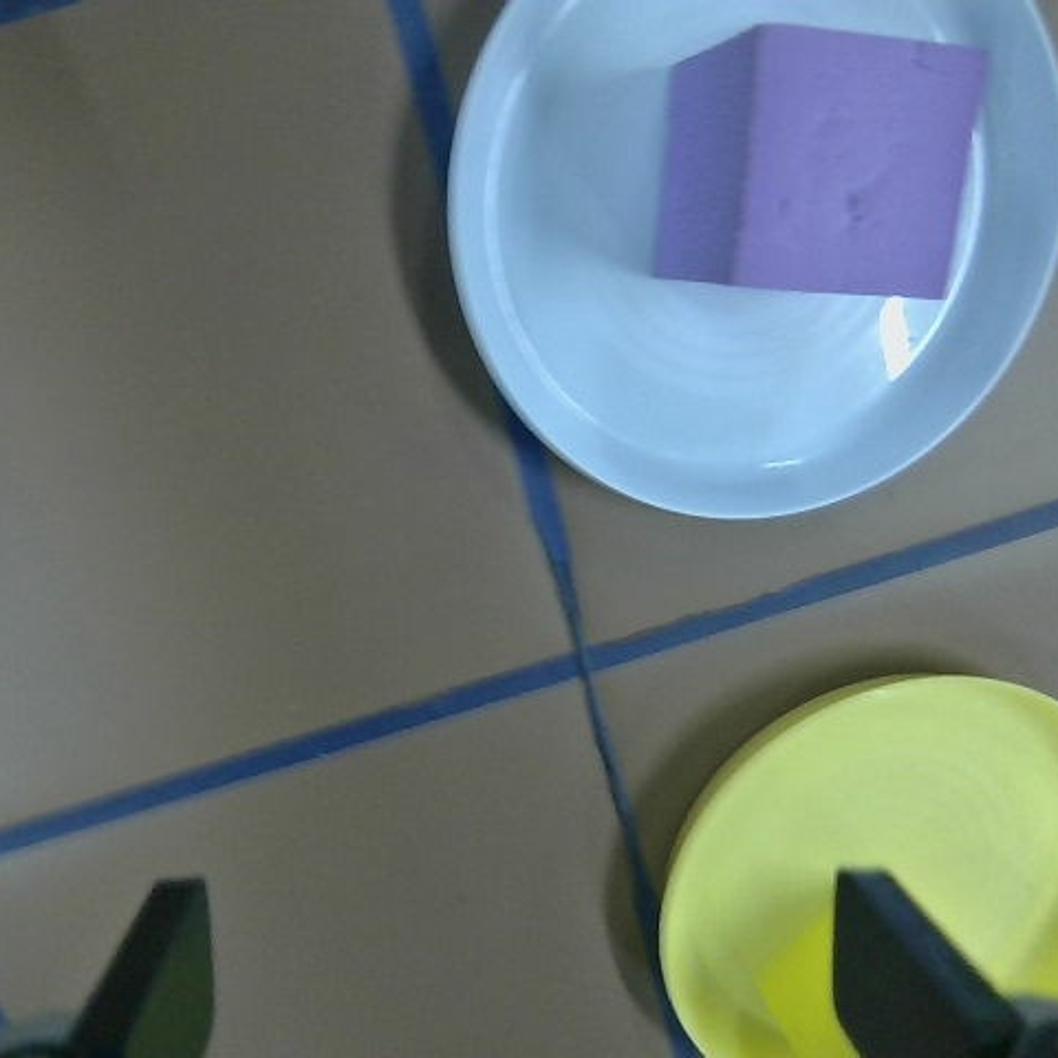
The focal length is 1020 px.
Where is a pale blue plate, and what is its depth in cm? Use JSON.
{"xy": [611, 422], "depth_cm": 33.1}
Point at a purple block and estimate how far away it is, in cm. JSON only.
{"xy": [821, 162], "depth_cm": 25.2}
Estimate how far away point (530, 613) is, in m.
0.357
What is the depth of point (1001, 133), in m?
0.318
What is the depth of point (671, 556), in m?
0.358
